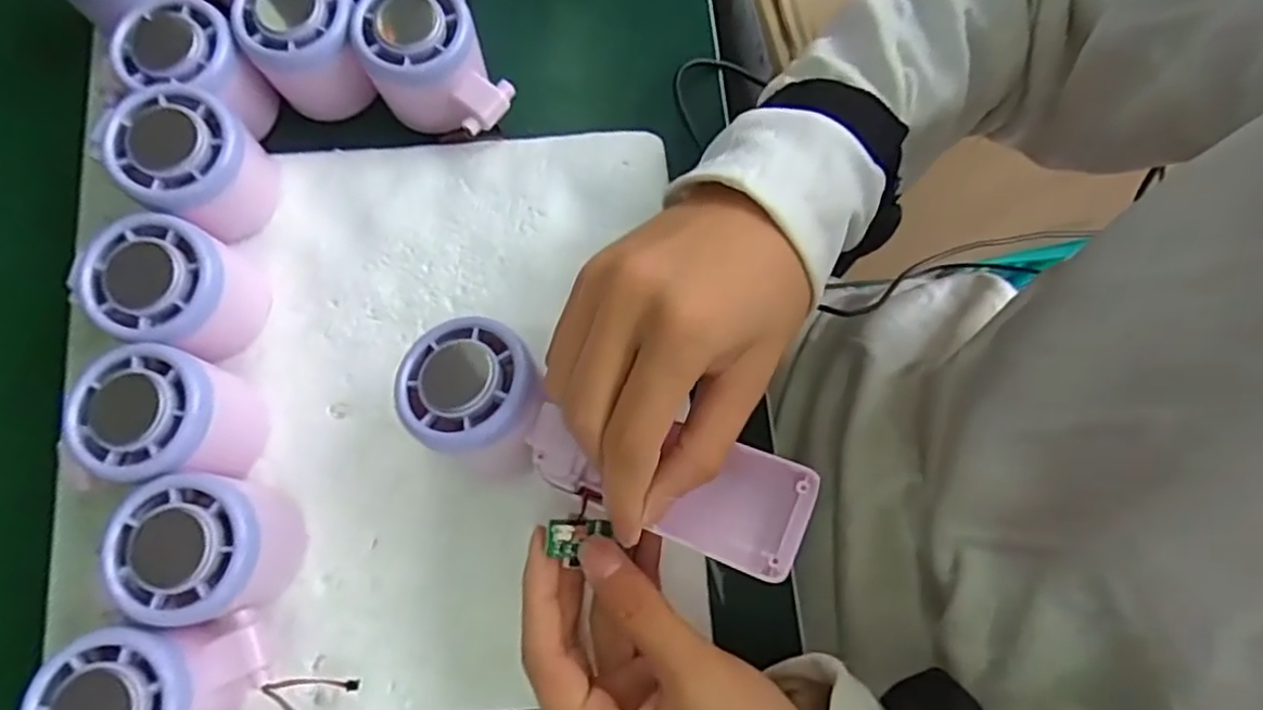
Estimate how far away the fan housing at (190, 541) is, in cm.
29.8
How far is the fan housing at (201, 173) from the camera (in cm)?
33.4
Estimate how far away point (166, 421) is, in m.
0.285
